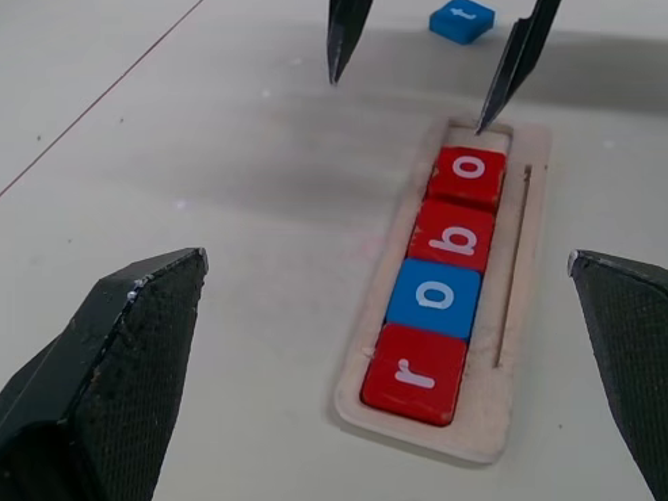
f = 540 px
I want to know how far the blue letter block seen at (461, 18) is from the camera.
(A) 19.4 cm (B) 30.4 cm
(B)
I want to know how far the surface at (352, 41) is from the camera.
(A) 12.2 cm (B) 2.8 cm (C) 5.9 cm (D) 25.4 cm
(D)
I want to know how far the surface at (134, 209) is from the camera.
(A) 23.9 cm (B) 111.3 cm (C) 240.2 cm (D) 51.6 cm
(A)
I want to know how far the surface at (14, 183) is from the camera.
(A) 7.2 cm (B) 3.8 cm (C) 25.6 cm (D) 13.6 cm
(C)
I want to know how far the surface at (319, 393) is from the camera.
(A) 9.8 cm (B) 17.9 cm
(B)
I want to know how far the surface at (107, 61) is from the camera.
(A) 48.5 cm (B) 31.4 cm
(B)
